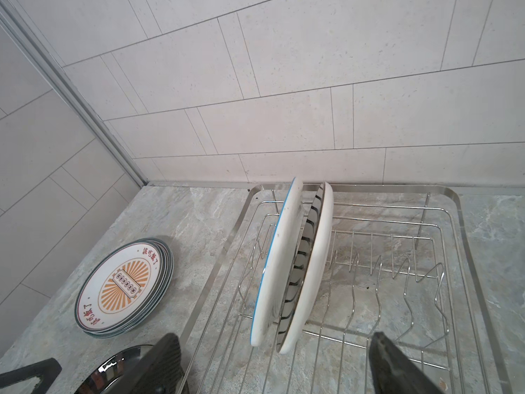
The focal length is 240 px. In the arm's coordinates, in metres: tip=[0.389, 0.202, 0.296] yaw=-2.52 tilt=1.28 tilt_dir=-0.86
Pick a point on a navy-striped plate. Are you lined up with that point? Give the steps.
Navy-striped plate: at (319, 247)
Spot straight below the gripper: below the image
Error right in the image ≈ 0.028 m
Error up in the image ≈ 0.102 m
Image right, in the arm's axes = (cos(yaw), sin(yaw)) = (cos(-2.52), sin(-2.52)) = (-0.813, -0.582)
Image up, in the arm's axes = (-sin(yaw), cos(yaw)) = (0.582, -0.813)
Move = error right × image right + error up × image up = 0.028 × (-0.813, -0.582) + 0.102 × (0.582, -0.813) = (0.037, -0.099) m
New position = tip + move = (0.389, 0.202) + (0.037, -0.099) = (0.426, 0.103) m
Distance to move = √(0.037² + (-0.099)²) = 0.106 m
Lined up (within 0.02 m)? 0.106 ≥ 0.02, so no
